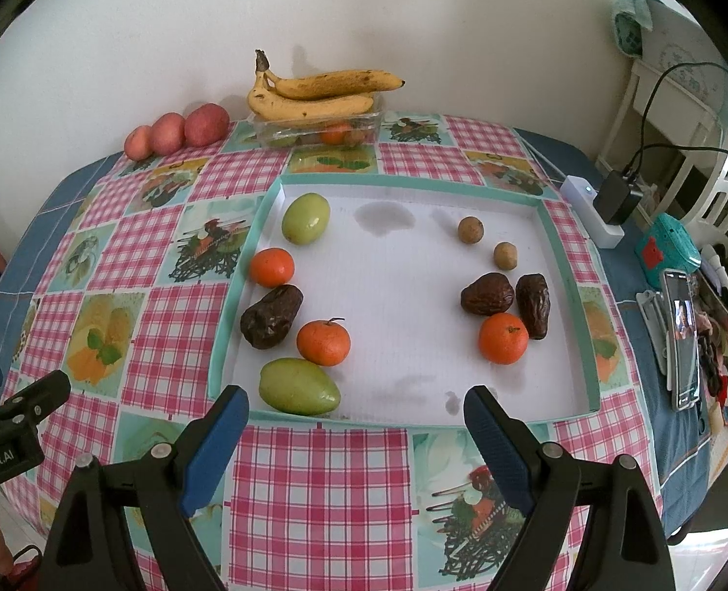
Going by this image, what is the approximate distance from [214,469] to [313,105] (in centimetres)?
40.1

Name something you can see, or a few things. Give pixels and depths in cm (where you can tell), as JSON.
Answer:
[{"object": "clear box", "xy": [370, 117]}, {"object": "tray", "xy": [568, 270], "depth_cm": 24.1}]

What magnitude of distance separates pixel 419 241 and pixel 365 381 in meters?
0.144

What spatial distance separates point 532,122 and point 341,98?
394mm

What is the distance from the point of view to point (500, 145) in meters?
0.418

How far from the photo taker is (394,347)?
22.7cm

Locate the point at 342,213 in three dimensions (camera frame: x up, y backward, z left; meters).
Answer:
(0.084, -0.300, 0.022)

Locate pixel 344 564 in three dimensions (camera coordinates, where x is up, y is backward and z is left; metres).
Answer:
(-0.177, -0.137, 0.011)

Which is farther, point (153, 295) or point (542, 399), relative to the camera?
point (153, 295)

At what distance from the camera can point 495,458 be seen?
7.6 centimetres

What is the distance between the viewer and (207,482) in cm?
6.3

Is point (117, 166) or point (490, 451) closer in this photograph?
point (490, 451)

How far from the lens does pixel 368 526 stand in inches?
6.09

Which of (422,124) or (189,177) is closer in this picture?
(189,177)

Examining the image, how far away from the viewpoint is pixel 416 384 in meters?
0.212

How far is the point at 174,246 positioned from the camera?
289mm

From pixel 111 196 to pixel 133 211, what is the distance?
10.9 cm

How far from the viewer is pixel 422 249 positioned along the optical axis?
10.93 inches
